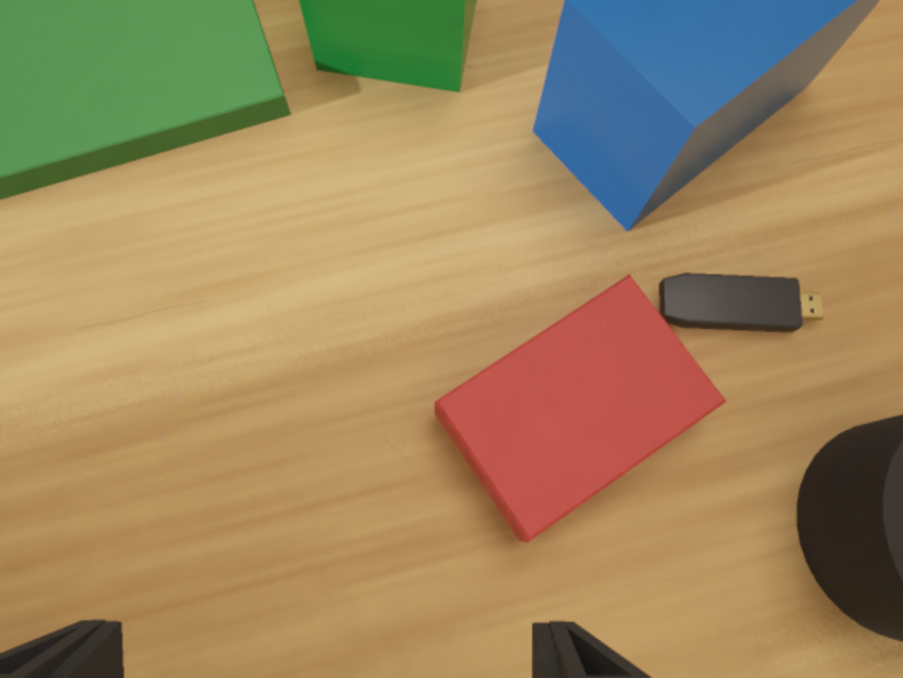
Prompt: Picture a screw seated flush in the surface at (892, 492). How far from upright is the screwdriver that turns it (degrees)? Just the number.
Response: 1

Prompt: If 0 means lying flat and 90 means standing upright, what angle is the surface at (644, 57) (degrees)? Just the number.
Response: 0

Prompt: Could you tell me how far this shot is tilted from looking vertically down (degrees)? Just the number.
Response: 15

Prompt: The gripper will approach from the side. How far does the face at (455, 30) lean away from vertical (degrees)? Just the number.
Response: 1

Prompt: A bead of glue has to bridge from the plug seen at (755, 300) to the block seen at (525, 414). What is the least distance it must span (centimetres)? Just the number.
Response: 0.7

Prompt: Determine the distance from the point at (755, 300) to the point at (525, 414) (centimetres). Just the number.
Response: 7.5

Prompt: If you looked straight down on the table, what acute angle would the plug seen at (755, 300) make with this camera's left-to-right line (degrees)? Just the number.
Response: 2

